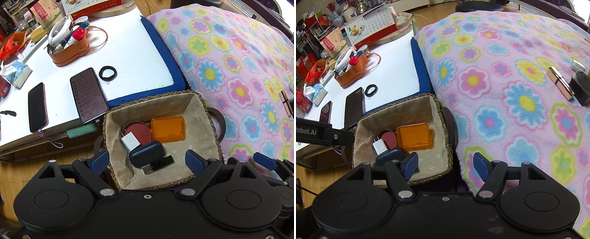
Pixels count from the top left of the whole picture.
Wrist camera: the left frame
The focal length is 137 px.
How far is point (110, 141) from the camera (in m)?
0.287
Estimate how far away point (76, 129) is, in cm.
35.3
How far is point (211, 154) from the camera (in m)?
0.282
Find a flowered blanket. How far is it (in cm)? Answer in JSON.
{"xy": [229, 55], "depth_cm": 27.9}
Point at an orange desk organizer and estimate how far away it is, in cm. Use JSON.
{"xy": [71, 53], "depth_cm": 34.6}
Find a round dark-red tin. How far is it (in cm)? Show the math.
Pixel: (141, 131)
Edge pixels: (126, 125), (151, 138)
Apparent span = √((151 - 126)² + (138 - 125)²) = 28 px
Physical span ≈ 7.4 cm
Depth = focal length · physical span / apparent span = 137 · 7.4 / 28 = 36.2 cm
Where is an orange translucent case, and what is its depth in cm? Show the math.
Pixel: (168, 129)
Edge pixels: (151, 131), (185, 127)
Apparent span = √((185 - 151)² + (131 - 127)²) = 34 px
Physical span ≈ 9.3 cm
Depth = focal length · physical span / apparent span = 137 · 9.3 / 34 = 37.5 cm
